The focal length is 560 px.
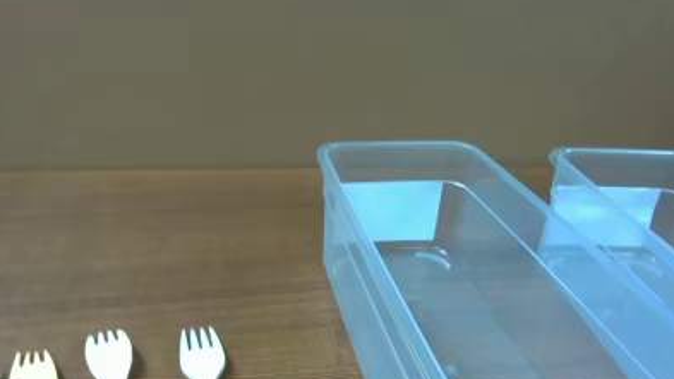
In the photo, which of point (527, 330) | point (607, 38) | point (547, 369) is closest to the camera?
point (547, 369)

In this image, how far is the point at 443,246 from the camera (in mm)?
491

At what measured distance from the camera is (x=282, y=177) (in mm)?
619

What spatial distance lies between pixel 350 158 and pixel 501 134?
0.302 m

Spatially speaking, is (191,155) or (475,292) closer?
(475,292)

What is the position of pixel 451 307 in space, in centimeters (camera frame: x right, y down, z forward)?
(8.6, 9.0, 42.4)

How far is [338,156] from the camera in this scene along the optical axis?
438 mm

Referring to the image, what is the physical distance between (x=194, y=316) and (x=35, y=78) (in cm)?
32.7

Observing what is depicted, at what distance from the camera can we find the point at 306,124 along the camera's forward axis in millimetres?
625

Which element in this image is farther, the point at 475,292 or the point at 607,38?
the point at 607,38

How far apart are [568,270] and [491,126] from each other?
328mm

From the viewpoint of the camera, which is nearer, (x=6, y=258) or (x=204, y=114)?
(x=6, y=258)

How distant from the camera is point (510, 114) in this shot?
66.8 centimetres

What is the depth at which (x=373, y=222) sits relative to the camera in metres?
0.477

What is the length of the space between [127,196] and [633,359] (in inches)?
17.77

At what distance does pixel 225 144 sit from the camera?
61.9cm

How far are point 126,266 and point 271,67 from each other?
26.3 centimetres

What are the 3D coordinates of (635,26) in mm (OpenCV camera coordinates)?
(329, -180, 645)

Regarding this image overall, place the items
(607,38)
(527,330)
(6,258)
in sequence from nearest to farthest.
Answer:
(527,330)
(6,258)
(607,38)

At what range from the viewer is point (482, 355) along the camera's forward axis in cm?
37.9

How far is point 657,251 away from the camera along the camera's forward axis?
36.3cm

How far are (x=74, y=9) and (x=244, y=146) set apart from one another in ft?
0.713

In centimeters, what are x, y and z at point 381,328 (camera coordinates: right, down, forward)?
(2.3, 7.2, 28.9)
